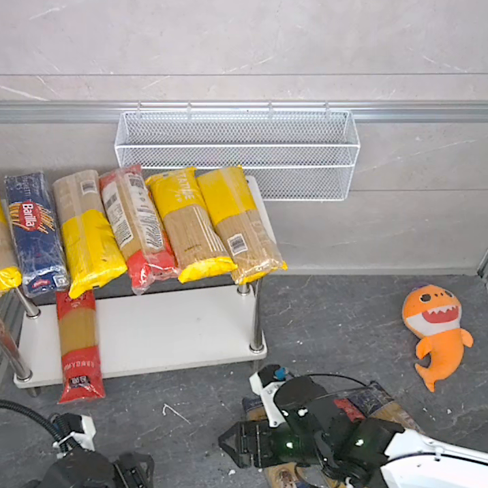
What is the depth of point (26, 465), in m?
0.925
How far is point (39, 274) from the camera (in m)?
0.700
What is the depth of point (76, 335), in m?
0.995
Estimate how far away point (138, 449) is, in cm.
94.0
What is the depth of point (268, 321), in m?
1.140
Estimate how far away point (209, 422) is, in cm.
98.0
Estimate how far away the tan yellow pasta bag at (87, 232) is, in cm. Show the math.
True size ≈ 8.5 cm
Endpoints: (60, 238), (114, 226)
Apparent size = √((114 - 60)² + (238 - 226)²) = 55 px
Focal length ≈ 500 px
Distance from the camera = focal length × true size / apparent size = 500 × 8.5 / 55 = 77.3 cm
